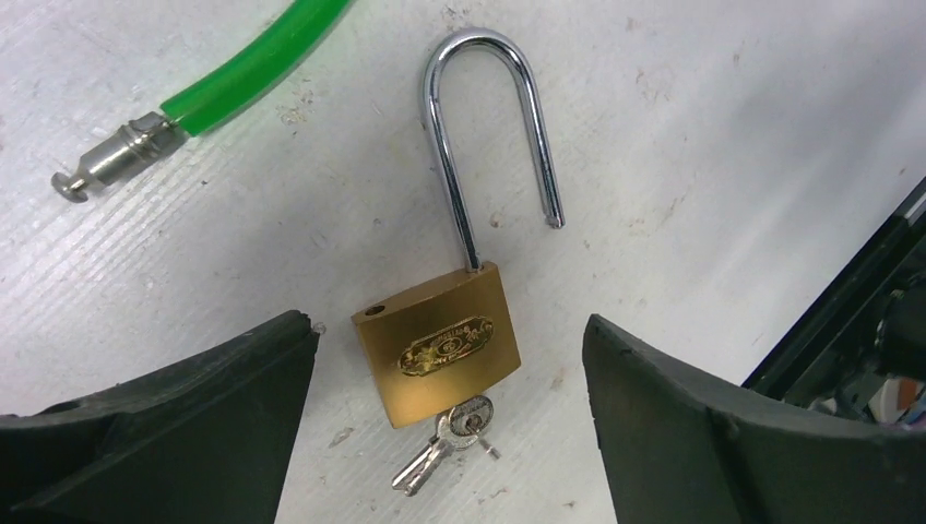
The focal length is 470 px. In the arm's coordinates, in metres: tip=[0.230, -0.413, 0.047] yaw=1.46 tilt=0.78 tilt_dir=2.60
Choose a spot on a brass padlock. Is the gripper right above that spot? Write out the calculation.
Brass padlock: pixel (435, 332)
Going straight down, the gripper lands at: (426, 306)
Offset right in the image ≈ 0.003 m
Offset up in the image ≈ -0.010 m
Image right, in the arm's axes = (cos(yaw), sin(yaw)) = (cos(1.46), sin(1.46)) = (0.111, 0.994)
Image up, in the arm's axes = (-sin(yaw), cos(yaw)) = (-0.994, 0.111)
Move = offset right · image right + offset up · image up = 0.003 · (0.111, 0.994) + (-0.010) · (-0.994, 0.111) = (0.010, 0.002) m
Target = tip + move = (0.230, -0.413) + (0.010, 0.002) = (0.240, -0.411) m
Distance to move = √(0.010² + 0.002²) = 0.010 m
Lined up (within 0.02 m)? 0.010 < 0.02, so yes
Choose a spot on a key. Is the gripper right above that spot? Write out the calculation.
Key: pixel (451, 441)
Going straight down, the gripper lands at: (426, 306)
Offset right in the image ≈ 0.015 m
Offset up in the image ≈ -0.065 m
Image right, in the arm's axes = (cos(yaw), sin(yaw)) = (cos(1.46), sin(1.46)) = (0.111, 0.994)
Image up, in the arm's axes = (-sin(yaw), cos(yaw)) = (-0.994, 0.111)
Move = offset right · image right + offset up · image up = 0.015 · (0.111, 0.994) + (-0.065) · (-0.994, 0.111) = (0.066, 0.008) m
Target = tip + move = (0.230, -0.413) + (0.066, 0.008) = (0.296, -0.405) m
Distance to move = √(0.066² + 0.008²) = 0.066 m
Lined up (within 0.02 m)? 0.066 ≥ 0.02, so no
